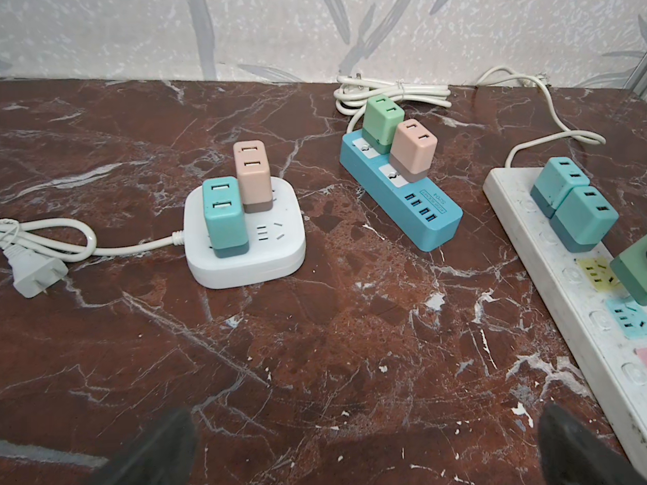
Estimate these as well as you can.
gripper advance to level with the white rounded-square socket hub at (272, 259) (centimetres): 19
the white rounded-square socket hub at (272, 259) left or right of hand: left
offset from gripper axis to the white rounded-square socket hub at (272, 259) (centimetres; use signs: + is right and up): (-7, -6)
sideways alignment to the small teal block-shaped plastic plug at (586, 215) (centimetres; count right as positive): 20
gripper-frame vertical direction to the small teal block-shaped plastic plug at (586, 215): down
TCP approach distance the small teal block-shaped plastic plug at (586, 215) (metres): 0.22
